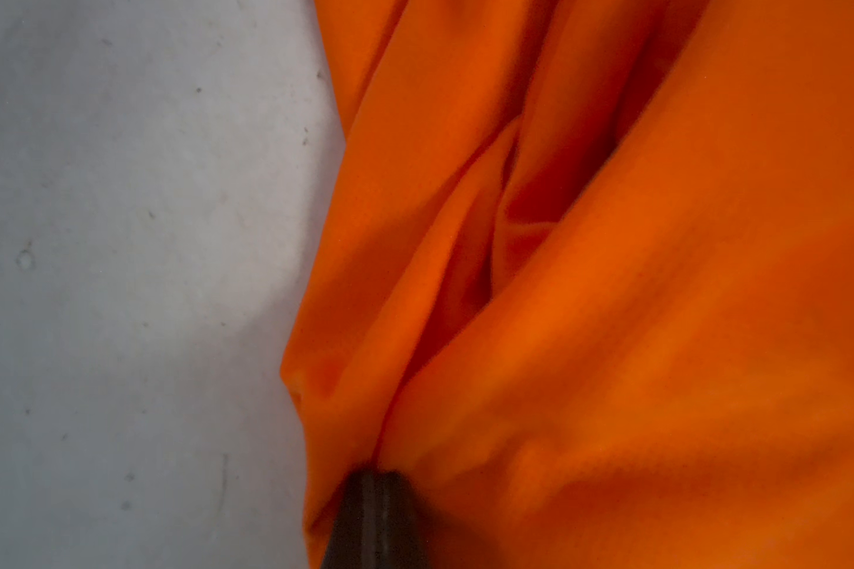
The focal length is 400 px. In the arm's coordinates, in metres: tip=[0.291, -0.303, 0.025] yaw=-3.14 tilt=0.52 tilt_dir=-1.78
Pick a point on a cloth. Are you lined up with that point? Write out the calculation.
Cloth: pixel (725, 285)
Spot straight below the gripper: (379, 484)
Offset right in the image: about 0.050 m
Offset up in the image: about 0.047 m
Image right, in the arm's axes = (cos(yaw), sin(yaw)) = (cos(-3.14), sin(-3.14)) = (-1.000, -0.002)
Image up, in the arm's axes = (-sin(yaw), cos(yaw)) = (0.002, -1.000)
Move = offset right * image right + offset up * image up = 0.050 * (-1.000, -0.002) + 0.047 * (0.002, -1.000) = (-0.050, -0.047) m
Goal = tip + move = (0.291, -0.303) + (-0.050, -0.047) = (0.241, -0.350) m
Distance to move = sqrt((-0.050)^2 + (-0.047)^2) = 0.069 m
Lined up (within 0.02 m)? 0.069 >= 0.02, so no
